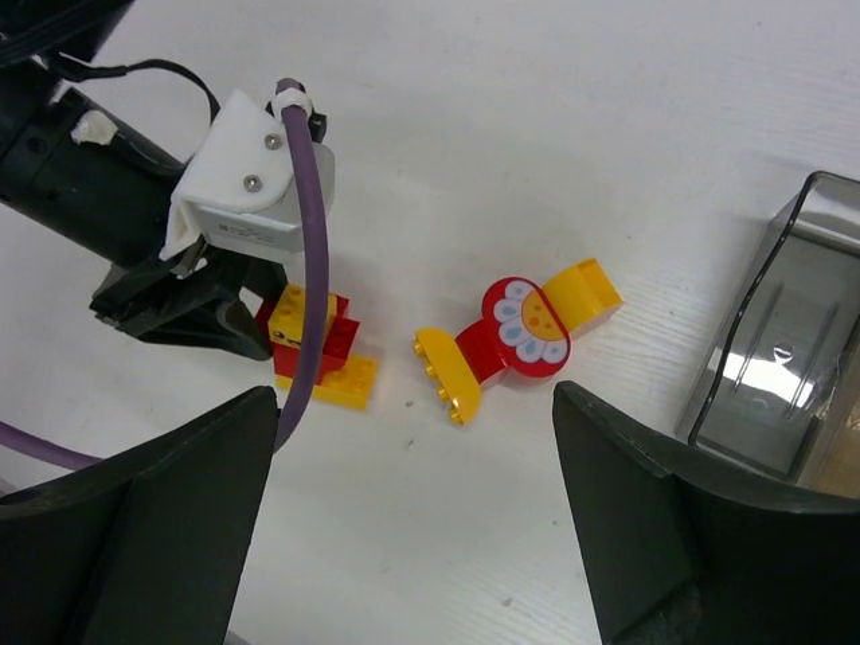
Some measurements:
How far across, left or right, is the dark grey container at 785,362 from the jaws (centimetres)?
22.0 cm right, more or less.

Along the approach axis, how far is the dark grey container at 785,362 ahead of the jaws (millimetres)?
Approximately 106 mm.

